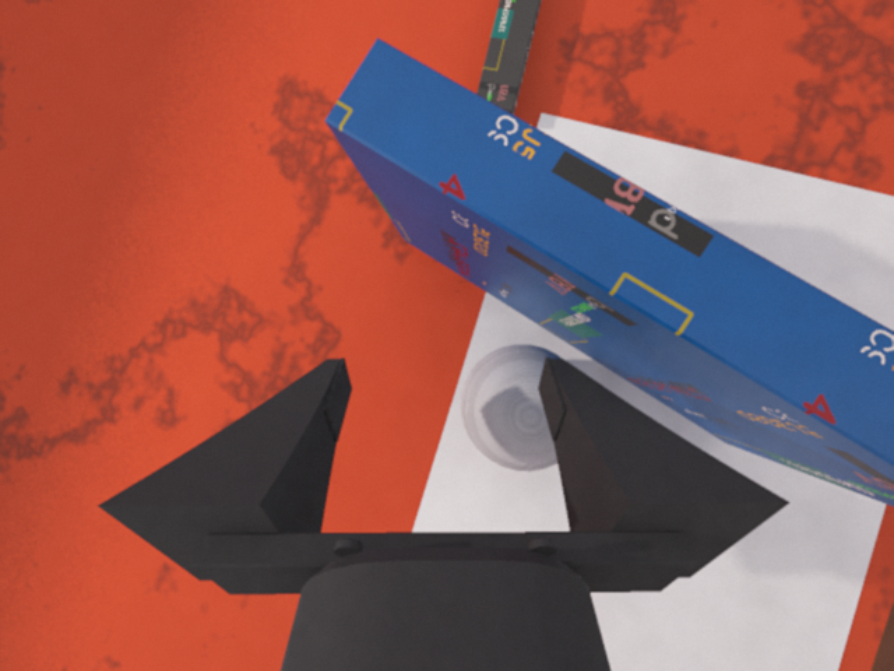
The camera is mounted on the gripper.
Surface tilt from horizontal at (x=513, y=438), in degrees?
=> 23°
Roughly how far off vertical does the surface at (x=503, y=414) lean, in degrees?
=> 68°
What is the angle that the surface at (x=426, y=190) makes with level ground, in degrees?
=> 89°
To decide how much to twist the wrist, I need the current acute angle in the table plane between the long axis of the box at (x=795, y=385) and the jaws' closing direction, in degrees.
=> 33°
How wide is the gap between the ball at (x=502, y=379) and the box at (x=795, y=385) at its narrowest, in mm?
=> 11 mm
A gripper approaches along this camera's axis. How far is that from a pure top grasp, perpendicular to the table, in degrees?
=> 6°
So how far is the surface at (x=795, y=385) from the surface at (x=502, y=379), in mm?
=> 84 mm
